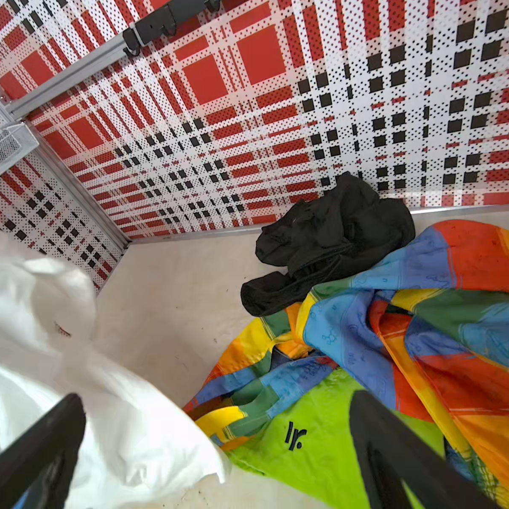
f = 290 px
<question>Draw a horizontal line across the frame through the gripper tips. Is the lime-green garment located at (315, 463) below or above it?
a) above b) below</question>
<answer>b</answer>
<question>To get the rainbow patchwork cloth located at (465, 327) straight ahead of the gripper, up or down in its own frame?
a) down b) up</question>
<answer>a</answer>
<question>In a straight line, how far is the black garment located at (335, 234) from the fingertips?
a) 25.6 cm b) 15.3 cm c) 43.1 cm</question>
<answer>c</answer>
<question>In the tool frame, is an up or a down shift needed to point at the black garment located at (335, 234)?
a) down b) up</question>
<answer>a</answer>
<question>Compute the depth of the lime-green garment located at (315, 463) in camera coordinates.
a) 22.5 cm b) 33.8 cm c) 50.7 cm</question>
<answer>b</answer>
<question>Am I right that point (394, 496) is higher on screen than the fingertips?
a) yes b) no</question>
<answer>b</answer>
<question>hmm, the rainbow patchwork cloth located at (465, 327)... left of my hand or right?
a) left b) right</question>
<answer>b</answer>
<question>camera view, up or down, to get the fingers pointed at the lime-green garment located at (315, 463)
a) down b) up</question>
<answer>a</answer>
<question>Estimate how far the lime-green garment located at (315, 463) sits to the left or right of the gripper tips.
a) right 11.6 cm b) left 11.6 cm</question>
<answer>a</answer>
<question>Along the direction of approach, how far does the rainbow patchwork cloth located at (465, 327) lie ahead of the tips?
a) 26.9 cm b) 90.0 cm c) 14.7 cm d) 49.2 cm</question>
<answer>c</answer>
